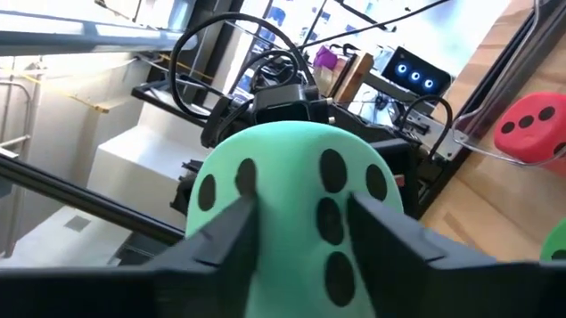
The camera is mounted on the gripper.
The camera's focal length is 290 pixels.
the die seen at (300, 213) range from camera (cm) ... 10
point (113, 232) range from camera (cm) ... 357
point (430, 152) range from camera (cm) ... 50
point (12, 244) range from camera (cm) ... 285
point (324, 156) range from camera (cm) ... 11
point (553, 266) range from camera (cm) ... 4
